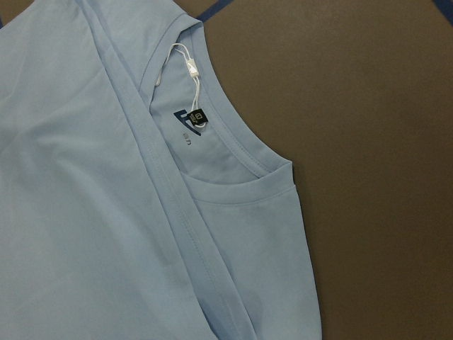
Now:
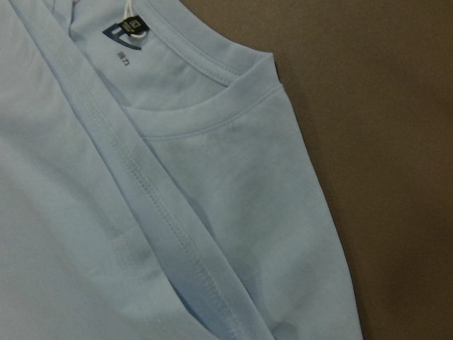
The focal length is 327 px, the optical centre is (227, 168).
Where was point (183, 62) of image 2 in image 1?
[229, 152]
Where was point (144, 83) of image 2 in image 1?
[199, 161]
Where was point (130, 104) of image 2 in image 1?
[187, 172]
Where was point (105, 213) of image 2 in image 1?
[160, 247]
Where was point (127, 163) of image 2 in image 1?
[180, 215]
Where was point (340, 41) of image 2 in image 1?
[340, 163]
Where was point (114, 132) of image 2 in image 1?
[173, 190]
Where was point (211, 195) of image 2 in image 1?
[236, 251]
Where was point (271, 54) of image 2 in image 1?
[291, 162]
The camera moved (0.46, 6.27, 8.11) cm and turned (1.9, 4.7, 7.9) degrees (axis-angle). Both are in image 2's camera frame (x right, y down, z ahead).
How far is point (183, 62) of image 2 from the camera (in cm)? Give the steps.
Match in image 1: (229, 152)
Lens distortion: small
Corrected for the turn = (229, 152) rotated by (-1.9, -4.7, -7.9) degrees = (201, 165)
Disparity in y = 165 - 62 = 103 px
Pixels from centre = 165 - 168 = -3 px
Depth = (focal length * move down - pixels from centre * move ahead) / disparity = (327 * 6.27 - (-3) * 8.11) / 103 = (2050.29 - (-24.33)) / 103 = 2074.62 / 103 = 20.1 cm
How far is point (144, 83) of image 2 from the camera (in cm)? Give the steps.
Match in image 1: (199, 161)
Lens distortion: small
Corrected for the turn = (199, 161) rotated by (-1.9, -4.7, -7.9) degrees = (172, 178)
Disparity in y = 178 - 83 = 95 px
Pixels from centre = 178 - 168 = 10 px
Depth = (focal length * move down - pixels from centre * move ahead) / disparity = (327 * 6.27 - 10 * 8.11) / 95 = (2050.29 - 81.1) / 95 = 1969.19 / 95 = 20.7 cm
